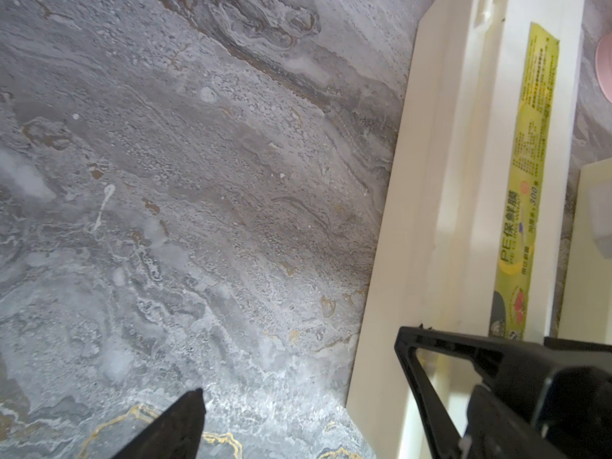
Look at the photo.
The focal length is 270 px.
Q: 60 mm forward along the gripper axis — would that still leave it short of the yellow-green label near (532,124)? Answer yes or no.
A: Yes.
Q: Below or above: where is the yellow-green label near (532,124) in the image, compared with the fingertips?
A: Above.
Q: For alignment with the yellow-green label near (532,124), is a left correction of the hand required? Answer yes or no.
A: No.
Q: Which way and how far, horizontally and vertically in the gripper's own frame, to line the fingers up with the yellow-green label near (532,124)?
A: 124 mm to the right, 76 mm up.
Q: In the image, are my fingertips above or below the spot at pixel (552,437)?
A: Above.
